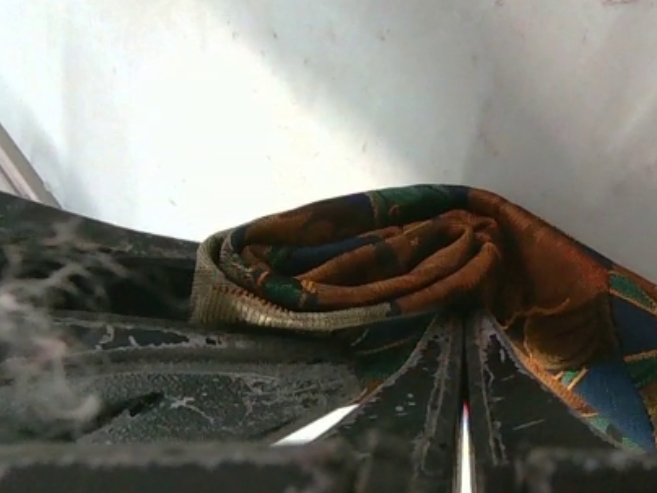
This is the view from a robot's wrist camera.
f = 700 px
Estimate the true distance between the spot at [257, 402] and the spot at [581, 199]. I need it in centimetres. 7.1
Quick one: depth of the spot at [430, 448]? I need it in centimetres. 7.6
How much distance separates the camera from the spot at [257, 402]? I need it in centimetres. 12.5
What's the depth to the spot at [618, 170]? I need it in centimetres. 12.3
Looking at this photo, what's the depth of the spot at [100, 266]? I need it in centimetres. 12.5
